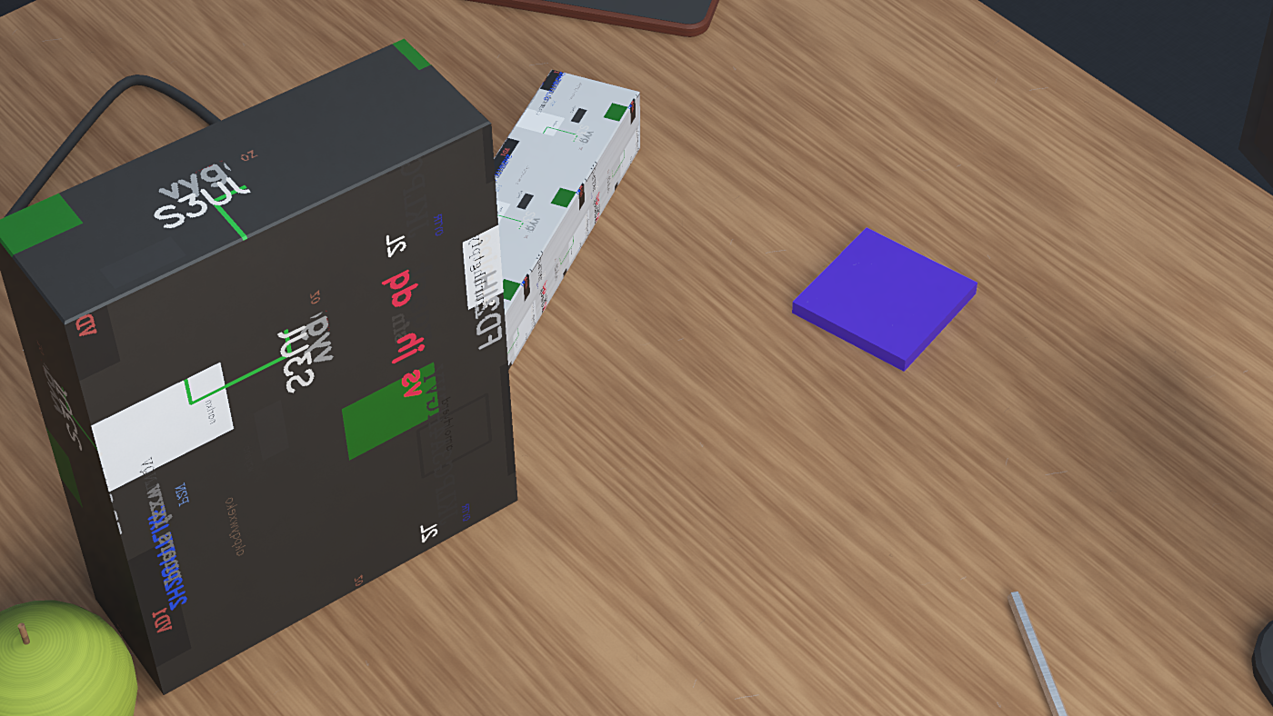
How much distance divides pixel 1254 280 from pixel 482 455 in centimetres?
37.5

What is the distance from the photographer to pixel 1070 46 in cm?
228.2

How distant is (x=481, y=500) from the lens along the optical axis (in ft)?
3.223

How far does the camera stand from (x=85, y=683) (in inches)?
34.29

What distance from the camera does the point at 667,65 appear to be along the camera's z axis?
1.191m

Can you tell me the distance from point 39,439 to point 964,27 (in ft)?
1.665

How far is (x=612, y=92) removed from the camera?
112.2 cm

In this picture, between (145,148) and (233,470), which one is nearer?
(233,470)

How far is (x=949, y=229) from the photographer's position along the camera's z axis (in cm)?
111.0

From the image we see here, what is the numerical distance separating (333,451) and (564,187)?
0.223 m

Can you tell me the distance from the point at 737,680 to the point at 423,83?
268mm

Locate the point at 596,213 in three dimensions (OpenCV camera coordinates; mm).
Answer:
(-19, -68, 1110)

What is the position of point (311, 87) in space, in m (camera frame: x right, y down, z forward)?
(-0.118, -0.098, 0.856)

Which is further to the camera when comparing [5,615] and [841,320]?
[841,320]

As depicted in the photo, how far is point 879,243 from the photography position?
43.02 inches

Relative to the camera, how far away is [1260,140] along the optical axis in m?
0.964

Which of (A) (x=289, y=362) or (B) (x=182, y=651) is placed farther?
(B) (x=182, y=651)
